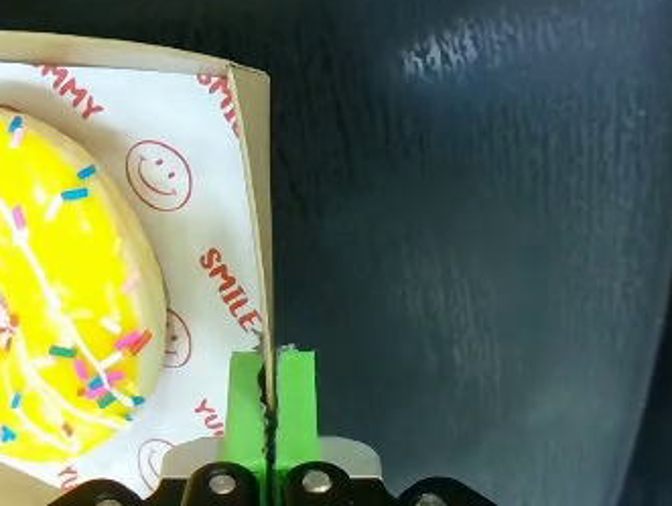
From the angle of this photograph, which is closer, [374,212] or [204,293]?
[204,293]

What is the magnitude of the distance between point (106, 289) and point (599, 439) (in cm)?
19.4

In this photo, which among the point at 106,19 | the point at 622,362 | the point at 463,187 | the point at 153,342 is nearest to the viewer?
the point at 153,342

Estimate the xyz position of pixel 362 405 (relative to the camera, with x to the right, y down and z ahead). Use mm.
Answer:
(9, 51, 243)

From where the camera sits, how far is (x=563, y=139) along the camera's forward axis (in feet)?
0.658

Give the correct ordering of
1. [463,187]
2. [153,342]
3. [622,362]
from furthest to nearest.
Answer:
[622,362]
[463,187]
[153,342]

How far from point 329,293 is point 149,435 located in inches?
2.76

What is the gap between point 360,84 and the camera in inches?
7.54

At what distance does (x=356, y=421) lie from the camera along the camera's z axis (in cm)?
24.6

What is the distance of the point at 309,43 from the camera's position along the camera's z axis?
18.6 cm

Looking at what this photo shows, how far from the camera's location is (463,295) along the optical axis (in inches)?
8.80

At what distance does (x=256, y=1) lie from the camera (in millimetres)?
180

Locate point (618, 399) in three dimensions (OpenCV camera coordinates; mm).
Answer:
(101, 53, 248)

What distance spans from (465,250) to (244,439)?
115 millimetres

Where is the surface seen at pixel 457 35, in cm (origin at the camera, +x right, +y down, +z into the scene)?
(3.3, -5.6, 18.6)

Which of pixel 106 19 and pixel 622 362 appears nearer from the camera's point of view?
pixel 106 19

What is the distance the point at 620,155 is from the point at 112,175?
0.142 metres

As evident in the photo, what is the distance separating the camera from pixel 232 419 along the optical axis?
0.401 feet

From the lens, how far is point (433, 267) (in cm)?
21.8

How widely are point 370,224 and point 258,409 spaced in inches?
3.76

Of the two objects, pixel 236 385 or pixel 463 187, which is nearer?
pixel 236 385

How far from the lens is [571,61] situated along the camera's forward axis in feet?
0.623

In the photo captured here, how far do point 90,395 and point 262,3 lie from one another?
0.345ft
